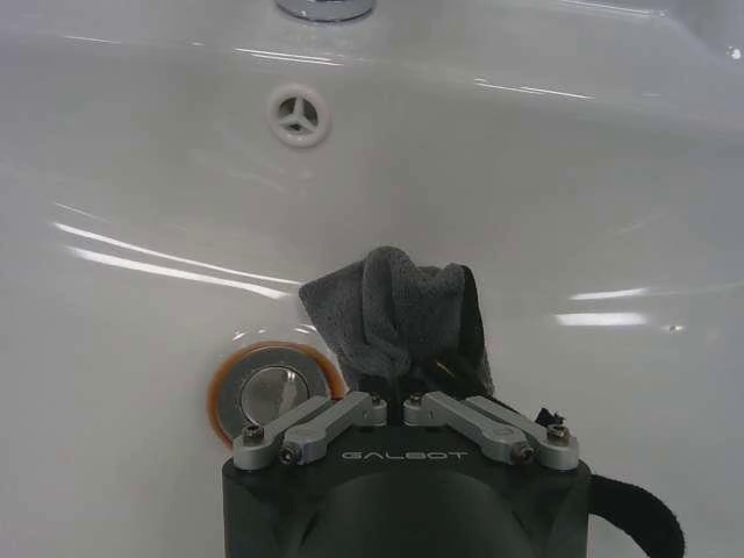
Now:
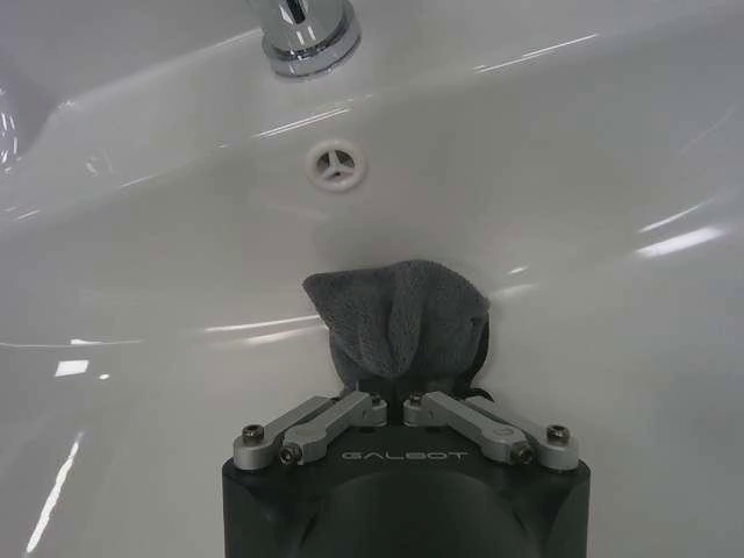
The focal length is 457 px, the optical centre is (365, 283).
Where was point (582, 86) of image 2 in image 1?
[560, 140]
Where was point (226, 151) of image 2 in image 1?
[190, 52]
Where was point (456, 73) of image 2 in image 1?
[450, 76]
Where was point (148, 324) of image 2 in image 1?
[24, 206]
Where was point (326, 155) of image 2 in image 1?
[291, 100]
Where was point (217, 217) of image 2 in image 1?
[152, 119]
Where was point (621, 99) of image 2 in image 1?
[588, 167]
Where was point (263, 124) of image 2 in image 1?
[241, 43]
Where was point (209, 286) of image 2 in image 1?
[114, 192]
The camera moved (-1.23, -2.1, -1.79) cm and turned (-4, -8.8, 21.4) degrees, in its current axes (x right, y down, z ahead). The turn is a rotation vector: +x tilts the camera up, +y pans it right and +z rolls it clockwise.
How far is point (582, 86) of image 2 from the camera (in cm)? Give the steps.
In image 1: (560, 140)
Lens distortion: small
With the camera's turn undone = (560, 140) rotated by (4, 8.8, -21.4) degrees = (574, 10)
Parallax in y = 10 - 86 = -76 px
Pixels from centre = 10 - 283 = -273 px
Depth = (focal length × move down - pixels from centre × move ahead) / parallax = (457 × (-2.1) - (-273) × (-1.79)) / (-76) = (-959.7 - 488.67) / (-76) = -1448.37 / (-76) = 19.1 cm
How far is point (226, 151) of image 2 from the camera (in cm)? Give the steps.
In image 1: (190, 52)
Lens distortion: small
With the camera's turn undone = (190, 52) rotated by (4, 8.8, -21.4) degrees = (186, 92)
Parallax in y = 92 - 151 = -59 px
Pixels from centre = 92 - 283 = -191 px
Depth = (focal length × move down - pixels from centre × move ahead) / parallax = (457 × (-2.1) - (-191) × (-1.79)) / (-59) = (-959.7 - 341.89) / (-59) = -1301.59 / (-59) = 22.1 cm
